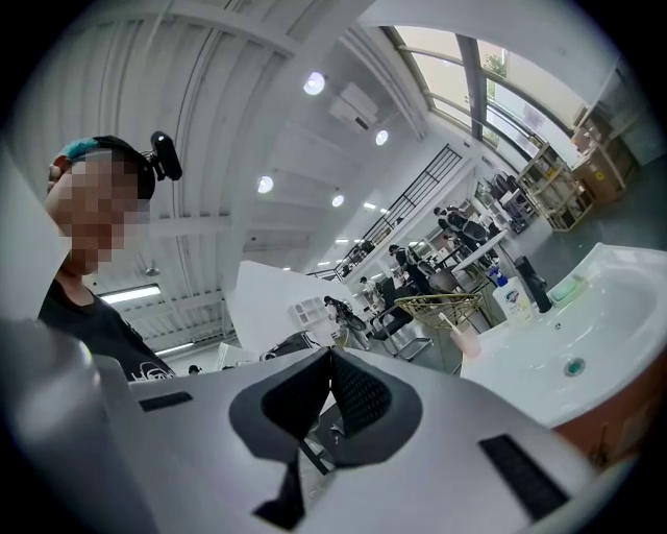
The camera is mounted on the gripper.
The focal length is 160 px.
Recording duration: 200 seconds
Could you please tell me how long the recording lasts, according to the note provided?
200 seconds
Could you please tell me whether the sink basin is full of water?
No, the sink basin is not full of water.
Tell me which of the cup at 460,337 and the spot at pixel 303,158 is more distant from the lens.
The spot at pixel 303,158.
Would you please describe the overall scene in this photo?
This is a wide, fisheye view of a bright indoor workspace with a high white ceiling, round lights and large windows. A gripper is in the foreground, with a white sink to the right and a person in a dark top to the left. Further back there are chairs, shelving, equipment and a railing on an upper level.
What's the length of the vector from the spot at pixel 326,194 to the cup at 460,337 (meters)?
6.50m.
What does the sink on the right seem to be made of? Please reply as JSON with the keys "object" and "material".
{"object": "sink", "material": "glazed ceramic"}
